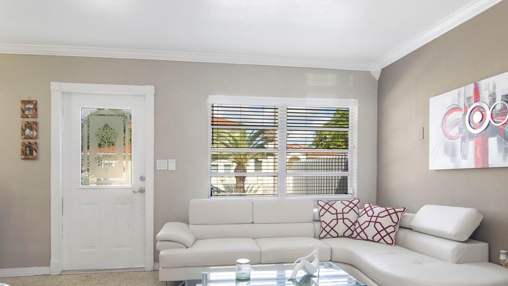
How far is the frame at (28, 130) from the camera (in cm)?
359.1
